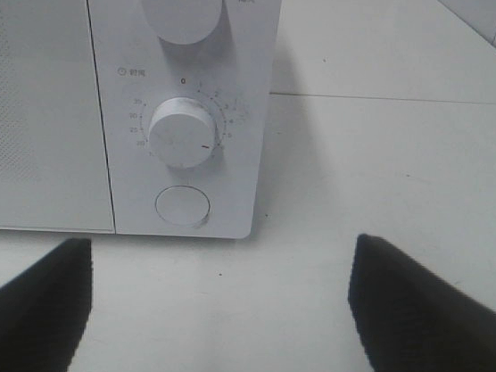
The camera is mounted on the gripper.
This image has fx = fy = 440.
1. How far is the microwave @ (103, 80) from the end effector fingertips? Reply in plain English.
Distance from the claw tips to the microwave is estimated at 152 millimeters.
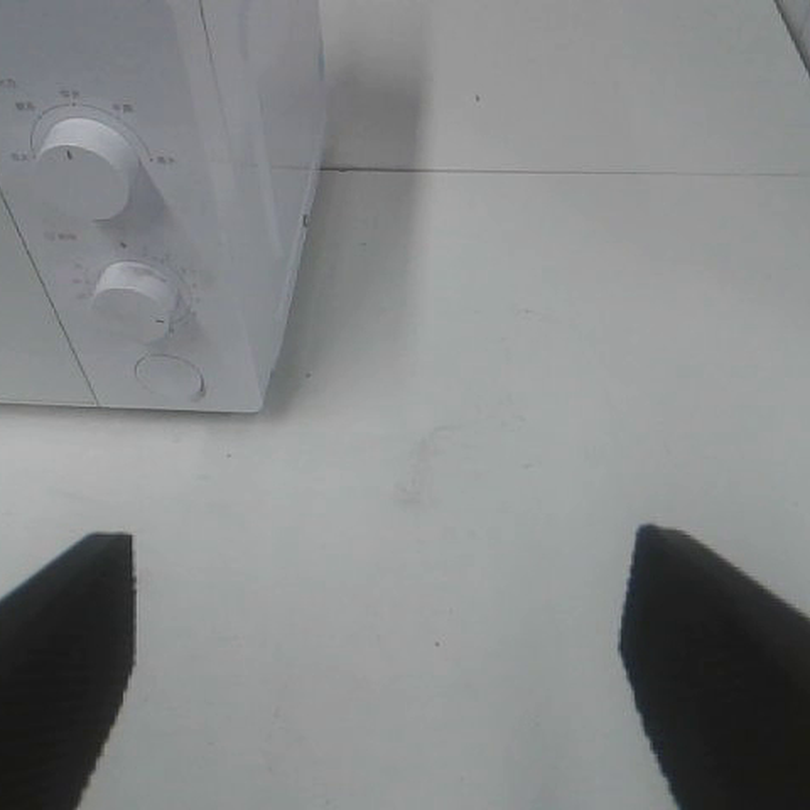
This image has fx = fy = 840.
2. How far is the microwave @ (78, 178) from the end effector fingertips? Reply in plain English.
Distance from the claw tips to the microwave is estimated at 260 millimeters.
